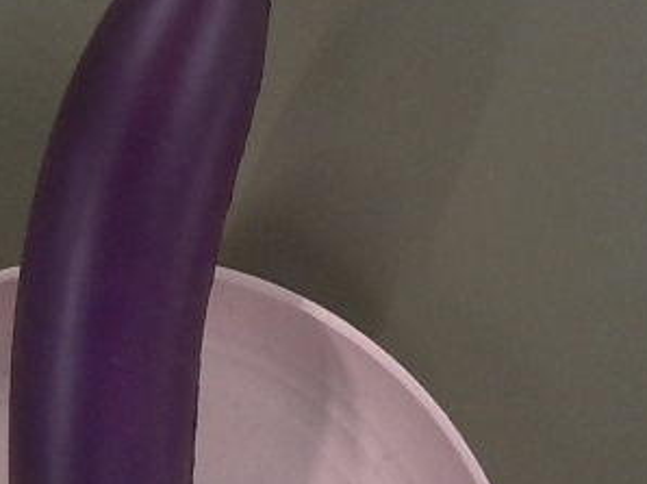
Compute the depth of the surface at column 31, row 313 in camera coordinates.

roughly 207 millimetres

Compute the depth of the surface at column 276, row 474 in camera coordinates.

roughly 262 millimetres

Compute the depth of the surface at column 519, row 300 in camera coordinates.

roughly 279 millimetres

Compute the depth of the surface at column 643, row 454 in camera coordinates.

roughly 276 millimetres

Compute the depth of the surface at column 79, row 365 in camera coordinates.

roughly 203 millimetres

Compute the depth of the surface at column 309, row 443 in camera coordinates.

roughly 262 millimetres

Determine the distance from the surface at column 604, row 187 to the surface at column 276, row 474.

roughly 120 millimetres

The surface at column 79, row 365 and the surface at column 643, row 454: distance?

roughly 157 millimetres

